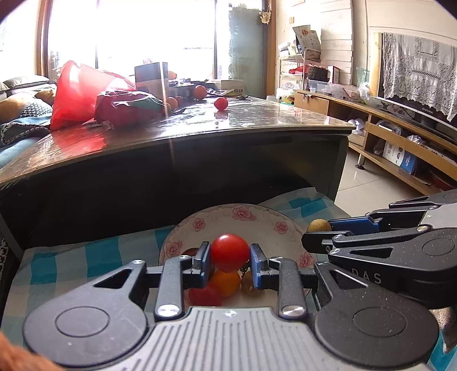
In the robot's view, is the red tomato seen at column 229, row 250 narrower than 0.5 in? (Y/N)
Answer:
N
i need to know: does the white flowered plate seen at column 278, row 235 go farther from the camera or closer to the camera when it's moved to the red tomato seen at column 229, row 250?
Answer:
Closer
